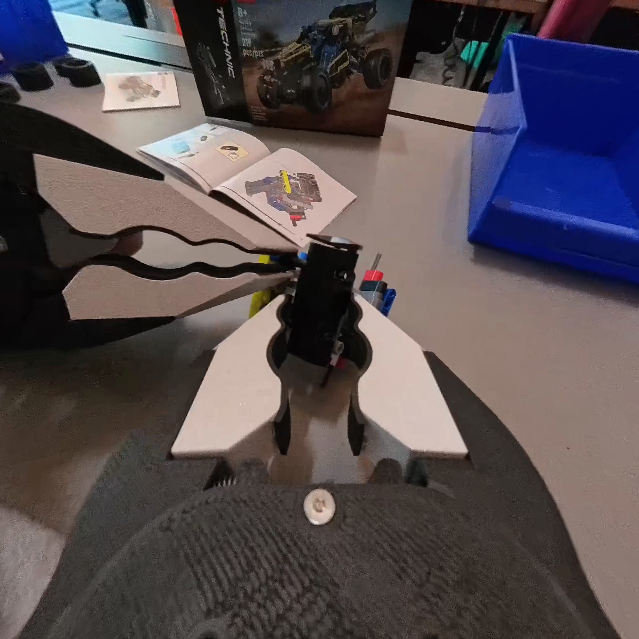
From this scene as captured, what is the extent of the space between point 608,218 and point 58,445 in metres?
0.541

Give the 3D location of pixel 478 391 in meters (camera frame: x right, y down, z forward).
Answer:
(0.113, 0.052, 0.191)

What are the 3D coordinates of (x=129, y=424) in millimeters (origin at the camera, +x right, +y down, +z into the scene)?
(-119, 66, 168)

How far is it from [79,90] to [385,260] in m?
0.551

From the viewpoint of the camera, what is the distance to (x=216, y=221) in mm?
118

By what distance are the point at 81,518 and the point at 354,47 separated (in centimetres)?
44.1

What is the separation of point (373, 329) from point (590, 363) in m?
0.217

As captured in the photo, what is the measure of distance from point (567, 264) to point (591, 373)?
0.112 m

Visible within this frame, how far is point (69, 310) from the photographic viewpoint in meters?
0.116

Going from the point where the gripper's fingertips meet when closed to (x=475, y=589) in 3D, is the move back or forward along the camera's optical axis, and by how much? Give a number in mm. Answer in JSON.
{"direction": "back", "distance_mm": 112}

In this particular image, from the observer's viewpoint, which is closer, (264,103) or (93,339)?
(93,339)

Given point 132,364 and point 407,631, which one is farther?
point 132,364

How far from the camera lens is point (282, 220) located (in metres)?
0.271

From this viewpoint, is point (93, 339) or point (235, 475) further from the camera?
point (93, 339)

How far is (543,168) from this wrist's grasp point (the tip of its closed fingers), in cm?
40.9

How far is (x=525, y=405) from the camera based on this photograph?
18.7 cm

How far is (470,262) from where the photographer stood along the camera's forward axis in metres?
0.261

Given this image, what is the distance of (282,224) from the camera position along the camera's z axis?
26.8 centimetres

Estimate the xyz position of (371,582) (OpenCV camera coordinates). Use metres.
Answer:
(0.008, 0.040, 0.041)

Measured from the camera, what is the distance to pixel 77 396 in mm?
175

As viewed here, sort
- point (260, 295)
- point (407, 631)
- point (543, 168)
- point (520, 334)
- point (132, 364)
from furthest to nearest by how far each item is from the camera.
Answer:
point (543, 168) → point (520, 334) → point (132, 364) → point (260, 295) → point (407, 631)

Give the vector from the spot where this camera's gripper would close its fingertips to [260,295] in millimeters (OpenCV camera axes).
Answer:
(-35, 0, 6)

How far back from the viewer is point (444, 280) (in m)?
0.245

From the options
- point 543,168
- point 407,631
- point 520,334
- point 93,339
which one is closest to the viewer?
point 407,631

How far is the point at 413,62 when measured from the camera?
144.3 cm

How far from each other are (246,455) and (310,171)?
1.018ft

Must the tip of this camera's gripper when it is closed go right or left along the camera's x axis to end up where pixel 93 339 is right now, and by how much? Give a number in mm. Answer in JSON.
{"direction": "left", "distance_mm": 105}
